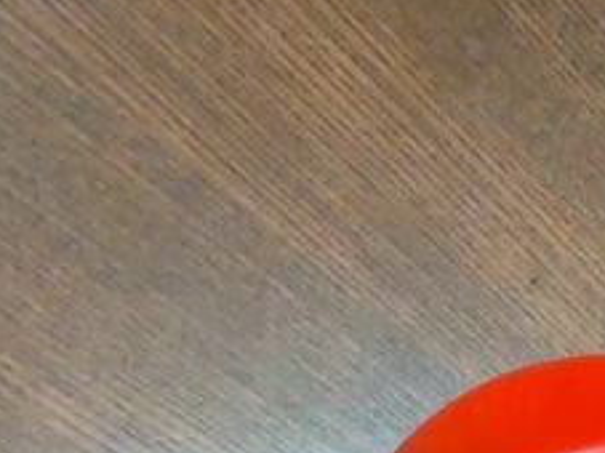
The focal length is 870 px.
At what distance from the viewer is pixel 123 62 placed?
186mm

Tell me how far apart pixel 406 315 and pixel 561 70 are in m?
0.068

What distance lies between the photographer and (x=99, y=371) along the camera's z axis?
0.205 m

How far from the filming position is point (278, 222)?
19.9 centimetres

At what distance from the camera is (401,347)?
0.211 metres

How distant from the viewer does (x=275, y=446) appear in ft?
0.707

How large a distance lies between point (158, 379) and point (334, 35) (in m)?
0.090

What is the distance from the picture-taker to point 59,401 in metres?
0.207

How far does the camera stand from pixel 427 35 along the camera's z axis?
18.9 cm

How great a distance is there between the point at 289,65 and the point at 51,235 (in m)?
0.064

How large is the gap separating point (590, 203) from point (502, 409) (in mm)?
130

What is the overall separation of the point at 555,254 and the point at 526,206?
0.049ft

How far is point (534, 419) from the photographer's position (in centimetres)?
8.3

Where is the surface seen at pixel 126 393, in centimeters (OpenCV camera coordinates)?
(-4.1, 3.9, 20.8)

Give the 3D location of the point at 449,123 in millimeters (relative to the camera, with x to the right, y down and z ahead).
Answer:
(34, -23, 195)

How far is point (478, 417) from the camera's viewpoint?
87mm

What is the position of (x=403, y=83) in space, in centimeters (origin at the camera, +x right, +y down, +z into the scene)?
(2.3, -3.2, 19.2)
